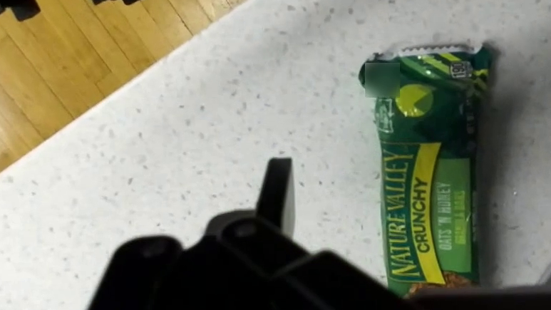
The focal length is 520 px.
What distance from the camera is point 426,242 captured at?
21.4 centimetres

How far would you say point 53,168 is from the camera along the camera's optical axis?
0.287 m

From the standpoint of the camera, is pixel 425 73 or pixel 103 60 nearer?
pixel 425 73

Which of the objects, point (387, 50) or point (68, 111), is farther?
point (68, 111)

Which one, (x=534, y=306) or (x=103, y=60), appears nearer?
(x=534, y=306)

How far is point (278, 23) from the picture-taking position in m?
0.222

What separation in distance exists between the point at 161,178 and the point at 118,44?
1.175 m

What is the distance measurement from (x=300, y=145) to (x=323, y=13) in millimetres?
61

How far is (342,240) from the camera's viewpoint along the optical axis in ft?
0.834

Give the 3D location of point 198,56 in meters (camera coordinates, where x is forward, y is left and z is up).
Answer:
(0.239, 0.034, 0.045)

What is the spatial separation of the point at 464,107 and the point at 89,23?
1319mm

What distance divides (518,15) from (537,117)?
1.69 inches

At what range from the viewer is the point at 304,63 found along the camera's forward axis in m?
0.226

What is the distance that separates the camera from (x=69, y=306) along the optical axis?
325mm

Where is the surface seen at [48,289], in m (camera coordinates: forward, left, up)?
(0.324, 0.129, -0.077)

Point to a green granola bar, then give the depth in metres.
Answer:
[428,187], 0.205 metres

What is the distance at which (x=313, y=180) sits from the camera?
24.7 cm

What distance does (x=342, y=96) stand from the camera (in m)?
0.226
